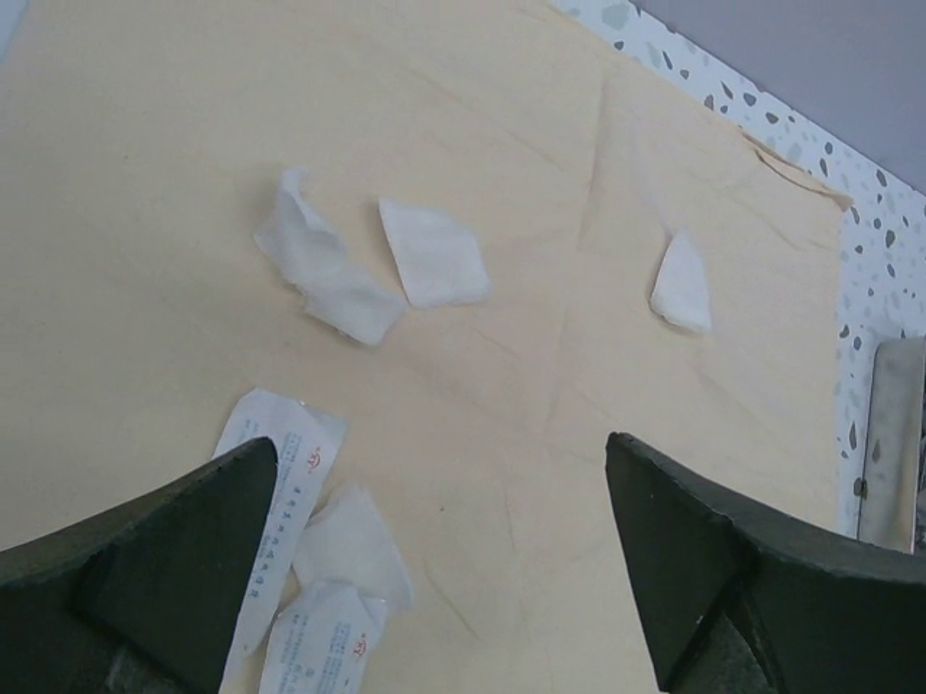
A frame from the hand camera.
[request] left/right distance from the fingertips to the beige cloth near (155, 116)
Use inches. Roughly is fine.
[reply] For the beige cloth near (155, 116): 6 inches to the left.
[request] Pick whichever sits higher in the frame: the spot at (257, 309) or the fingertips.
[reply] The spot at (257, 309) is higher in the frame.
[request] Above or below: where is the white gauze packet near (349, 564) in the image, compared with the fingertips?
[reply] In the image, the white gauze packet near (349, 564) is below the fingertips.
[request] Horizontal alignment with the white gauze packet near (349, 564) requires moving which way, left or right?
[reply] That's left.
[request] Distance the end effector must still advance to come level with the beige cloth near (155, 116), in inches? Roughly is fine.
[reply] 7 inches in the pointing direction.
